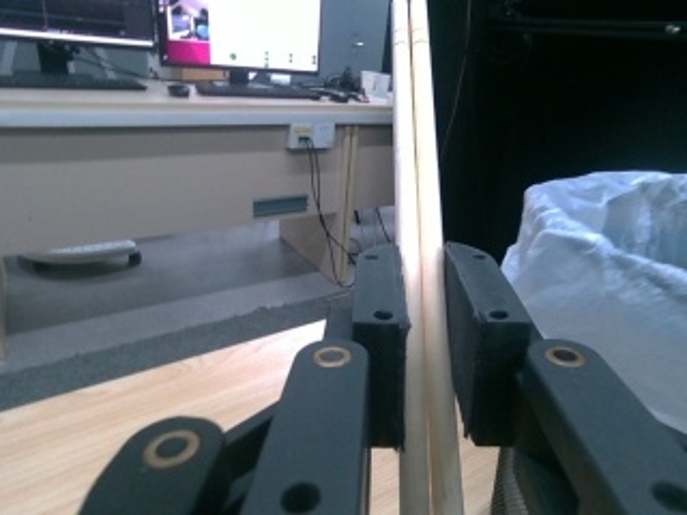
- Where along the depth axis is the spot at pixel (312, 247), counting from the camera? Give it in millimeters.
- 2101 millimeters
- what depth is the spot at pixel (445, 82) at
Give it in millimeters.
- 1454 millimeters
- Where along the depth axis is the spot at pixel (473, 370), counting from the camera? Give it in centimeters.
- 7.7 centimeters
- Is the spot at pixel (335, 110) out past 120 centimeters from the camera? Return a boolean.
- true
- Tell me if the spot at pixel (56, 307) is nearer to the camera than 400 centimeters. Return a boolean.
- true
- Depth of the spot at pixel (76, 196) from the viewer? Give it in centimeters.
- 136.0 centimeters
